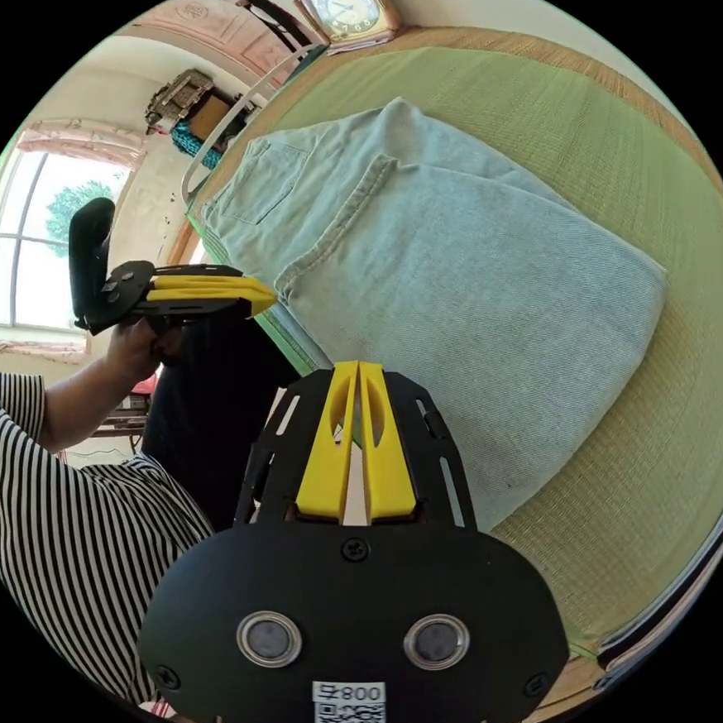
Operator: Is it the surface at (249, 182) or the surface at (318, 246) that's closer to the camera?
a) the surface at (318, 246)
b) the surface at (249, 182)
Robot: a
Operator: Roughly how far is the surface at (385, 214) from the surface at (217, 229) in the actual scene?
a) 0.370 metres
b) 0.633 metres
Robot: a
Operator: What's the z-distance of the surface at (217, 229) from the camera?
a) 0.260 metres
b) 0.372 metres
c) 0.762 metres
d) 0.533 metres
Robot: b
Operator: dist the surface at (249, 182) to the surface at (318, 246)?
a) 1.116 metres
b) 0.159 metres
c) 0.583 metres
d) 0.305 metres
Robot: d
